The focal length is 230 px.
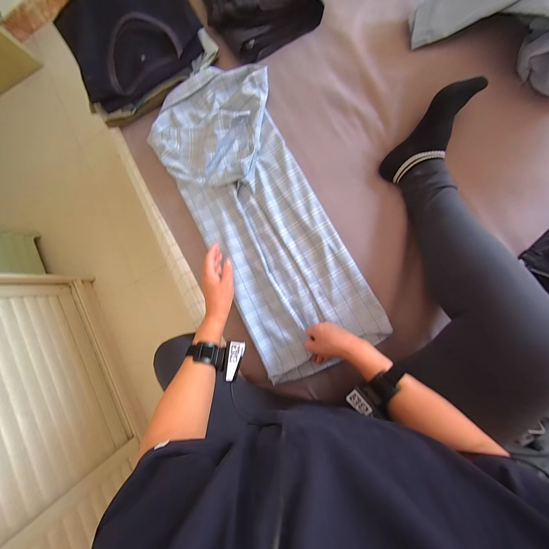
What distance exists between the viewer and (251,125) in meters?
0.548

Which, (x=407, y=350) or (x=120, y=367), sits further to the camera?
(x=120, y=367)

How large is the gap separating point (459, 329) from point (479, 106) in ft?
1.562

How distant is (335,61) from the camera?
539 mm

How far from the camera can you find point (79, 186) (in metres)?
1.318

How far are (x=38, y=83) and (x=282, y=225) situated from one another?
6.272 feet

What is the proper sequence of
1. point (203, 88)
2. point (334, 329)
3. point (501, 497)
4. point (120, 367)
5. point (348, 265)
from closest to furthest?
point (501, 497) < point (334, 329) < point (348, 265) < point (203, 88) < point (120, 367)

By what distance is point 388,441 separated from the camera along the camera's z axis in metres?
0.248

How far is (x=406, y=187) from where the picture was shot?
50.6 cm

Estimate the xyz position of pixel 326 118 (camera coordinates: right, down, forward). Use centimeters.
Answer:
(12.0, -36.3, 54.2)

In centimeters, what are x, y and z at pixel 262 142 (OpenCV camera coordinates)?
(-2.9, -30.9, 54.5)

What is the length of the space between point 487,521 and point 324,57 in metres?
0.786

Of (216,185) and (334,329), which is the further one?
(216,185)

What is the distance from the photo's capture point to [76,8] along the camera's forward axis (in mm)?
534

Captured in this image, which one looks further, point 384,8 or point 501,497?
point 384,8

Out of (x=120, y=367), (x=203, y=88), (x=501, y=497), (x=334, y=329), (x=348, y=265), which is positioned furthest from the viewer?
(x=120, y=367)

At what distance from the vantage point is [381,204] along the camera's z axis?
1.700ft

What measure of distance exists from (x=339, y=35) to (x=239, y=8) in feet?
0.779

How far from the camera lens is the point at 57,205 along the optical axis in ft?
4.044

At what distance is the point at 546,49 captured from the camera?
41.8cm

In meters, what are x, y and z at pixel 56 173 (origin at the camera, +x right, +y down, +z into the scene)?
(-1.221, -0.567, 1.305)

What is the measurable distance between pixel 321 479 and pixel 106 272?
1.414m

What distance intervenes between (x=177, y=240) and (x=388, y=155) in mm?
540
